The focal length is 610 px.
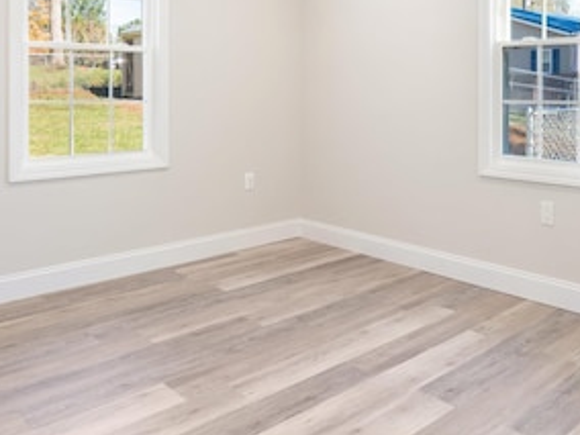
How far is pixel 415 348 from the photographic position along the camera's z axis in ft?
9.85

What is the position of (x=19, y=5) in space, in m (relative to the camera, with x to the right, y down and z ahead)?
(-1.58, -1.26, 3.65)

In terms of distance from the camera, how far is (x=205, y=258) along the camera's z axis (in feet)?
15.2

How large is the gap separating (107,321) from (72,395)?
807 millimetres

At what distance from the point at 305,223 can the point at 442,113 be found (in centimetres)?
168

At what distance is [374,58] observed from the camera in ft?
14.3

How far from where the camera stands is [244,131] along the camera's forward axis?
4.79 metres

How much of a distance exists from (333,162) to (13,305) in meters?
2.39

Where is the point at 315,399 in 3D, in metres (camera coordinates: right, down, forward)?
(0.12, 0.73, 2.59)

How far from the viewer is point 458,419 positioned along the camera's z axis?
2.38 metres

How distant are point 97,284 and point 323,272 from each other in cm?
145

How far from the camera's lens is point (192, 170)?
4551 mm

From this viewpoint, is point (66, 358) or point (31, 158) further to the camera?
point (31, 158)

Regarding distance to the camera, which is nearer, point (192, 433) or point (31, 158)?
point (192, 433)

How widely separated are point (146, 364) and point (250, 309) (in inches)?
30.7

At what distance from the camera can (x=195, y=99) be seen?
4488 millimetres

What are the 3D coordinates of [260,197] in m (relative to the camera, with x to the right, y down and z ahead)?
(-0.22, -0.18, 4.96)

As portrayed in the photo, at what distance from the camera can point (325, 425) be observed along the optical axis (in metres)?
2.39

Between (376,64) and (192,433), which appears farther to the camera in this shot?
(376,64)

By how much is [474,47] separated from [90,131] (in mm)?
2582

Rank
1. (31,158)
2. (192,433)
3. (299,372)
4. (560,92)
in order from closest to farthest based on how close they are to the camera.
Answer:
(192,433), (299,372), (560,92), (31,158)

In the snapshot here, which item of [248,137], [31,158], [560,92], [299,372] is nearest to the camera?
[299,372]

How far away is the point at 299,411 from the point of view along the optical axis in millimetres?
2501
